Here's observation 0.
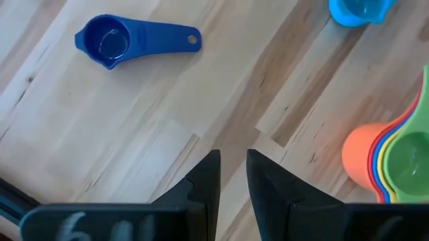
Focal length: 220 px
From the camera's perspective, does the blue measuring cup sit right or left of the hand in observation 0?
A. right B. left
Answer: B. left
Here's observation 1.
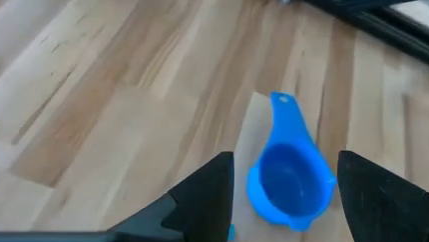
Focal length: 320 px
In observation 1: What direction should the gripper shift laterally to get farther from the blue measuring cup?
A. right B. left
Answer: B. left
